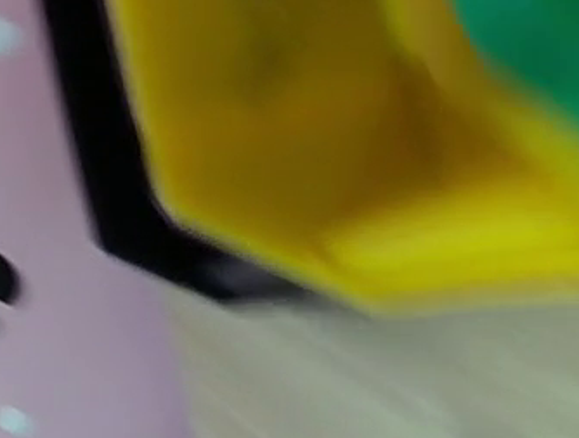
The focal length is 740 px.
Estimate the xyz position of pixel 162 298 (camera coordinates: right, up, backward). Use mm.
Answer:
(-93, -59, -532)

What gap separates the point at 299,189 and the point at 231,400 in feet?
0.967

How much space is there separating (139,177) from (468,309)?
0.145 m

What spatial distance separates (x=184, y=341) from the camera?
0.508m

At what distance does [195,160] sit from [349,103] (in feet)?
0.150

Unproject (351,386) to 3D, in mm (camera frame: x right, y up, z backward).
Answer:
(25, -69, -296)

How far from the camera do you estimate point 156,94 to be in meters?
0.174

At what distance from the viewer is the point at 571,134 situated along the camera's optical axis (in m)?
0.077

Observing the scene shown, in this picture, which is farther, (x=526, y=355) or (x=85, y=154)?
(x=85, y=154)

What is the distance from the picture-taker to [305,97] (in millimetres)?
188

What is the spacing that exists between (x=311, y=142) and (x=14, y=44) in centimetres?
39.3

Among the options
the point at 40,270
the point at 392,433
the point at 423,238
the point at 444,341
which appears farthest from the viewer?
the point at 40,270

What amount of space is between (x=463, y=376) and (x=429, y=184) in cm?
6.7

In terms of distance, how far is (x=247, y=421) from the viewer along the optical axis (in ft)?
1.422

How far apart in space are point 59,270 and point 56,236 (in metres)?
0.028

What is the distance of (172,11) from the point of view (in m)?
0.178

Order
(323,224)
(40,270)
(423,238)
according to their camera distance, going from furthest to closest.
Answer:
(40,270), (323,224), (423,238)

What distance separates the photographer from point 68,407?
1.871 feet

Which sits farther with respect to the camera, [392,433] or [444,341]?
[392,433]

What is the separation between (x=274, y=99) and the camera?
185 mm

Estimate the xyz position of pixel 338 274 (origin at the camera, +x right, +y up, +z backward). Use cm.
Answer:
(1.2, -1.4, -18.3)

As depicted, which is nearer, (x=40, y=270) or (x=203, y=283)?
(x=203, y=283)

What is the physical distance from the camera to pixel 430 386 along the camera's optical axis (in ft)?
0.797
